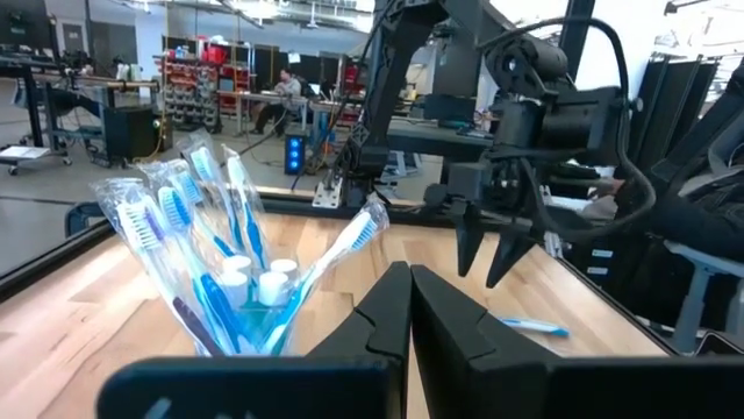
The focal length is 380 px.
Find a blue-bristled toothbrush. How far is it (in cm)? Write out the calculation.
Position in the image: (205, 164)
Endpoints: (197, 150), (244, 245)
Size in pixels = sqrt((244 - 197)^2 + (245 - 150)^2) = 106 px
True size: about 9.9 cm
Depth = focal length * true size / size in pixels = 380 * 9.9 / 106 = 35.5 cm
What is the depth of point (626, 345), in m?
0.455
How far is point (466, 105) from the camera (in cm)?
120.4
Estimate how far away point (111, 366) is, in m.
0.329
